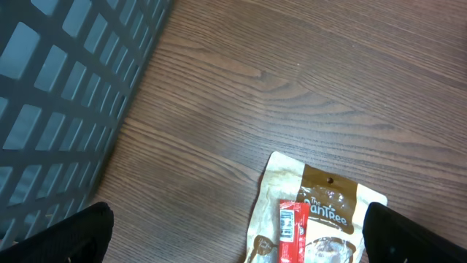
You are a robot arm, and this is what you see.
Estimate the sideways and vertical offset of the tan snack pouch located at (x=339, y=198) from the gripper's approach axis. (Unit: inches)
4.9 inches right and 4.7 inches down

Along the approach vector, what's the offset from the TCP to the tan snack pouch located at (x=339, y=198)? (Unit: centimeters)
14.5 centimeters

